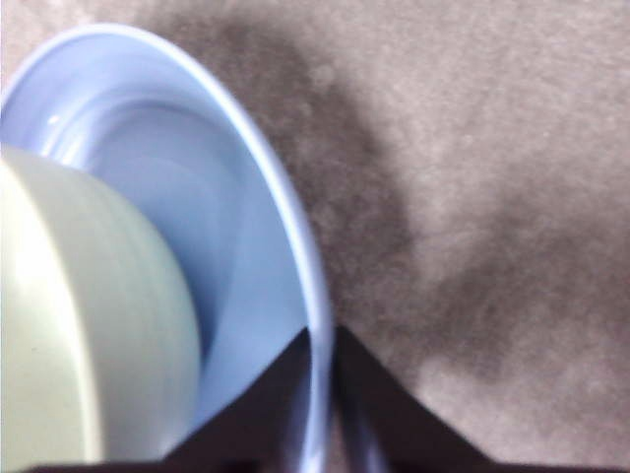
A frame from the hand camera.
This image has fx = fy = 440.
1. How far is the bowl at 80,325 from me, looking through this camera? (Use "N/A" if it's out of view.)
9.6 cm.
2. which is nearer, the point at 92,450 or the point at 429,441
The point at 429,441.
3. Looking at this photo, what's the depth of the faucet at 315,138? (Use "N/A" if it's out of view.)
N/A
